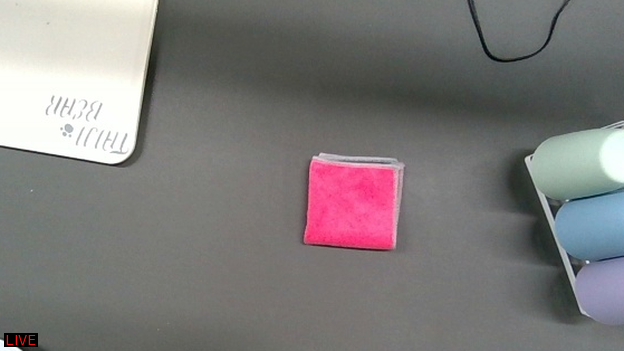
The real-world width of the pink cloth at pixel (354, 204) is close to 123 millimeters.
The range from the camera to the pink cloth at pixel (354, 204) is 575 millimeters.
